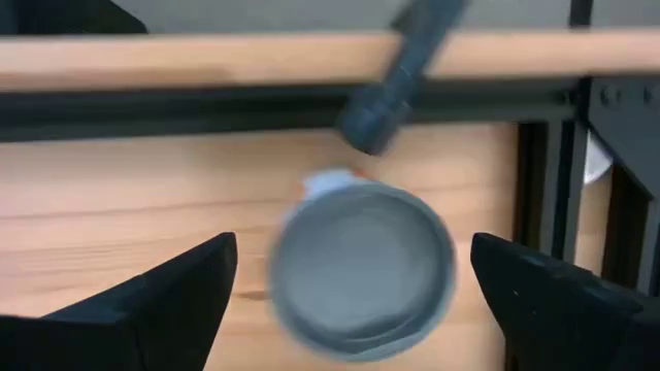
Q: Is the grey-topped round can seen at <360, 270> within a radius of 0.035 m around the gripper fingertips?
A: yes
